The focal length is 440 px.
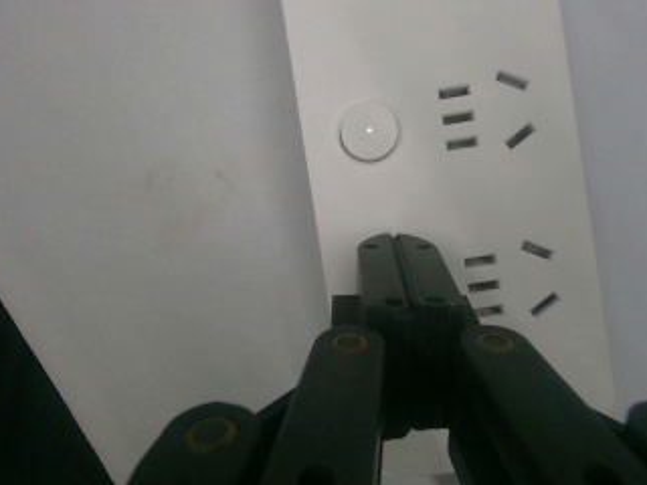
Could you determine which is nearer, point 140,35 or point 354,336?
point 354,336

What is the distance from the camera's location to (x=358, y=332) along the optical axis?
71 millimetres

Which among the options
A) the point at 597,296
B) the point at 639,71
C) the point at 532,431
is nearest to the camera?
the point at 532,431

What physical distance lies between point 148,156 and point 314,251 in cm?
6.3

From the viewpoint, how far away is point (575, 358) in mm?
105

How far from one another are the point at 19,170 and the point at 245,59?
8.4 centimetres

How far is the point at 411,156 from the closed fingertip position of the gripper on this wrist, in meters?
0.029

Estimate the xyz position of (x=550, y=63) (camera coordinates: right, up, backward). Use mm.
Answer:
(56, 44, -104)

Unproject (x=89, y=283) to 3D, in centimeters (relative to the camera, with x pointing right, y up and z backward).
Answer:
(-7.7, -1.4, -14.9)

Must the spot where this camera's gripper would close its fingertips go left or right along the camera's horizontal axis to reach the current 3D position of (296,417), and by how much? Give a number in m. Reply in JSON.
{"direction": "left", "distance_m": 0.018}

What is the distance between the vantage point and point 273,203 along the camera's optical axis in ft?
0.471

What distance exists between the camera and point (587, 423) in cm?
5.1

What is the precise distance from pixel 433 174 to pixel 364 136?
0.064 feet

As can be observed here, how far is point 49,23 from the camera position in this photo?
14.8 centimetres

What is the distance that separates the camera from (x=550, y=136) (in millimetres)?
104

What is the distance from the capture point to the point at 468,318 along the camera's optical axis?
7.4 cm

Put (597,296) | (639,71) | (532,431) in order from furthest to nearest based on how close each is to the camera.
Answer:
(639,71) > (597,296) > (532,431)

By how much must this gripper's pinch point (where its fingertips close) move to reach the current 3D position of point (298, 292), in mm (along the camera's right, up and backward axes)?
(-22, -10, -32)

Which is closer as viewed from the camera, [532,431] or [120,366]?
[532,431]

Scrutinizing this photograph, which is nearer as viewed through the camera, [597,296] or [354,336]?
[354,336]

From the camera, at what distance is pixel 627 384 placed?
0.135 meters

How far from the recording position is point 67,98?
0.487 ft

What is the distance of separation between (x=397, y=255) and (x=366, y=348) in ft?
0.080

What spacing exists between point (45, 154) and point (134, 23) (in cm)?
5.2

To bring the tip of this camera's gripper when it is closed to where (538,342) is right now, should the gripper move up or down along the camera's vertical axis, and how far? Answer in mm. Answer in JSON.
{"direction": "down", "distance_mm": 18}

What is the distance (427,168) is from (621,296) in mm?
83

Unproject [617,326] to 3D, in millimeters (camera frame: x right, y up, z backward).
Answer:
(94, -27, -135)
